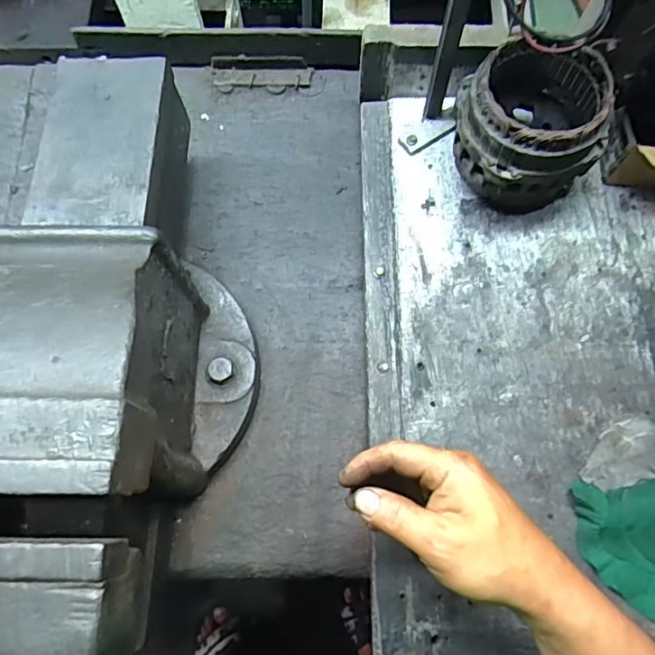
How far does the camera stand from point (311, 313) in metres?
0.56

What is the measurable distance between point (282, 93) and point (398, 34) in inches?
6.73

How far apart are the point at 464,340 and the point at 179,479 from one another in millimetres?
293

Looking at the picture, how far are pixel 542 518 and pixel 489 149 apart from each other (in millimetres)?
336

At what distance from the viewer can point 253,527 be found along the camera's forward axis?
19.01 inches

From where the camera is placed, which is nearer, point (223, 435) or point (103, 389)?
point (103, 389)

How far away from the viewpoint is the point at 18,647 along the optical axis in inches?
8.68

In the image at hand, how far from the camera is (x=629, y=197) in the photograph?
1.840 ft

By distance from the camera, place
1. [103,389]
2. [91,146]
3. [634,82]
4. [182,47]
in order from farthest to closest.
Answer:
1. [182,47]
2. [634,82]
3. [91,146]
4. [103,389]

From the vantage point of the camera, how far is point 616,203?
0.56 metres

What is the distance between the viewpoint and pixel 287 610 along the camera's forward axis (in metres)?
1.19

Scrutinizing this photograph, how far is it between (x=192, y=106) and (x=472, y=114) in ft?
1.16

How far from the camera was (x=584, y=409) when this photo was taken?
49.1cm

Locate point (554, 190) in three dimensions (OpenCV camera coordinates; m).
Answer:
(0.229, -0.138, 0.526)

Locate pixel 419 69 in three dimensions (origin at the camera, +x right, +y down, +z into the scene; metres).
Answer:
(0.100, -0.282, 0.571)

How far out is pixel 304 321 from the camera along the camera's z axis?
0.55 m

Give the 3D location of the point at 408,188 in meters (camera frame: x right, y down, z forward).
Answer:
(0.089, -0.153, 0.571)

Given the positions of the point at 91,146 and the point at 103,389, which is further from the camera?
the point at 91,146

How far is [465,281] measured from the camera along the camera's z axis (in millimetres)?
534

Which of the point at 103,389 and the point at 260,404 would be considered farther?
the point at 260,404

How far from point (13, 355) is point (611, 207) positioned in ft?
1.86

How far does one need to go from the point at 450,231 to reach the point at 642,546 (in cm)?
33.7

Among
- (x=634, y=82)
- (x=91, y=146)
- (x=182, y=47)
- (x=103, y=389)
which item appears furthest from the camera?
(x=182, y=47)
